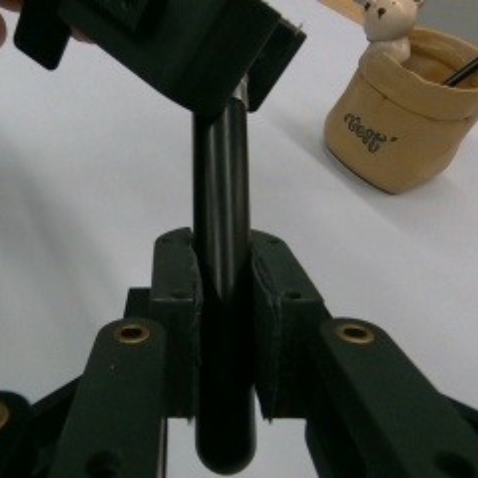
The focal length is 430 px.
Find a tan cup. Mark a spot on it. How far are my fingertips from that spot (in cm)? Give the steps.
Where the fingertips would meet: at (212, 263), depth: about 11.2 cm
Tan cup: at (401, 120), depth: about 25.1 cm
Ahead = object depth - fingertip depth = 25.1 - 11.2 = 13.9 cm
Right of the fingertips: about 12.1 cm
Down from the fingertips: about -7.5 cm
Total distance = sqrt(ahead^2 + right^2 + down^2) = sqrt(13.9^2 + 12.1^2 + (-7.5)^2) = 19.9 cm
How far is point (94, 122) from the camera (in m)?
0.32
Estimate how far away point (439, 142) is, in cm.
25.5
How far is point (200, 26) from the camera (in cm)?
7.1
